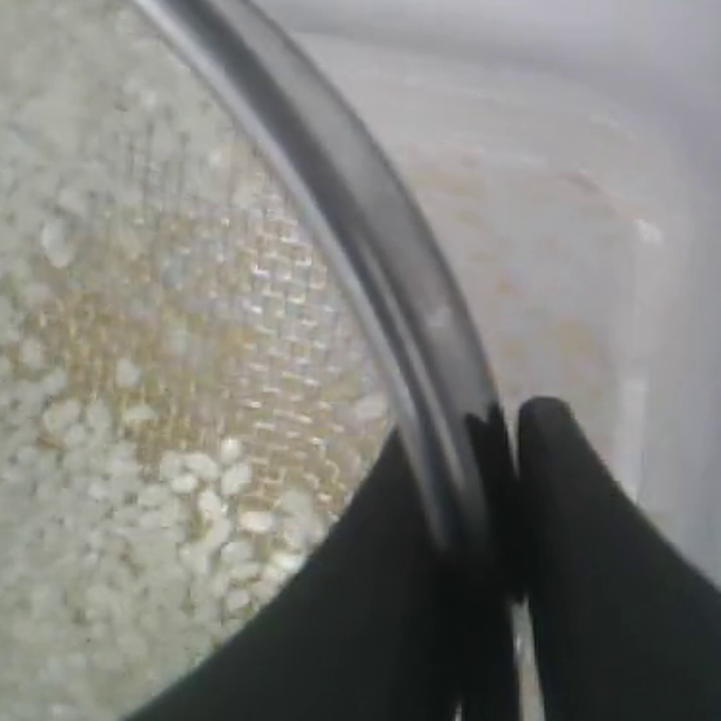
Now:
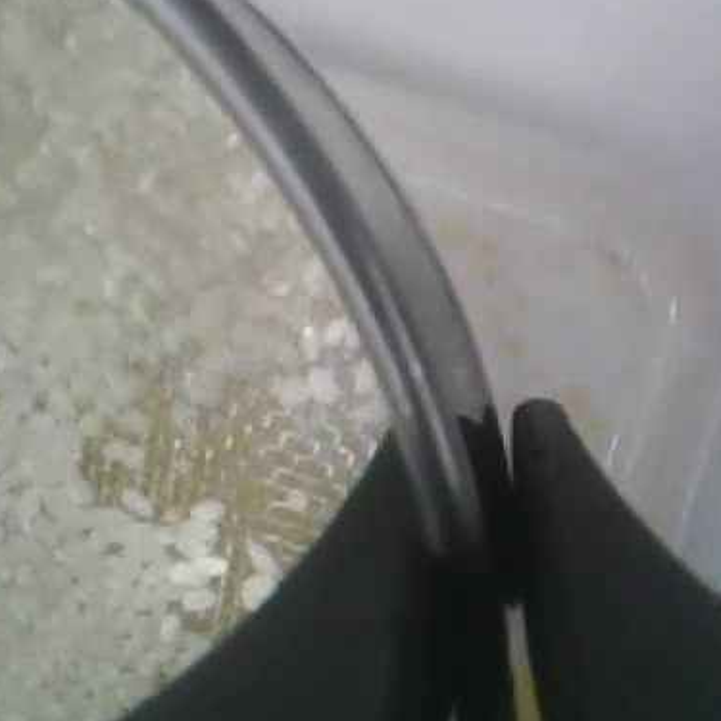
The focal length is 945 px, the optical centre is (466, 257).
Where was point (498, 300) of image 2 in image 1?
[482, 241]
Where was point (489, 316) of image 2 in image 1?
[474, 258]
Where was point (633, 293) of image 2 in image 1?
[615, 220]
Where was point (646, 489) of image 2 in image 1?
[645, 412]
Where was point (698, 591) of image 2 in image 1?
on the gripper
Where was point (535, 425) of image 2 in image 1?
on the gripper
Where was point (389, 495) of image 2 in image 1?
on the gripper
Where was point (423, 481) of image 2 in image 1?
on the gripper
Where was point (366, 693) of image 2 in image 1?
on the gripper
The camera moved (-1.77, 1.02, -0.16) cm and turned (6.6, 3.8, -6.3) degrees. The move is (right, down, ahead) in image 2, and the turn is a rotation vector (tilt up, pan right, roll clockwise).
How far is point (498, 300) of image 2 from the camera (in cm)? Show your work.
Same point in image 1: (482, 241)
Lens distortion: small
Without the rotation = (482, 241) rotated by (-6.6, -3.8, 6.3) degrees = (415, 348)
Parallax in x = 415 − 498 = -83 px
Pixels from centre = 415 − 466 = -51 px
Depth = (focal length × move right − pixels from centre × move ahead) / parallax = (945 × (-1.77) − (-51) × (-0.16)) / (-83) = (-1672.65 − 8.16) / (-83) = -1680.81 / (-83) = 20.3 cm
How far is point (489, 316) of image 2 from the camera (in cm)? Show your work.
Same point in image 1: (474, 258)
Lens distortion: small
Without the rotation = (474, 258) rotated by (-6.6, -3.8, 6.3) degrees = (405, 365)
Parallax in x = 405 − 489 = -84 px
Pixels from centre = 405 − 466 = -61 px
Depth = (focal length × move right − pixels from centre × move ahead) / parallax = (945 × (-1.77) − (-61) × (-0.16)) / (-84) = (-1672.65 − 9.76) / (-84) = -1682.41 / (-84) = 20.0 cm
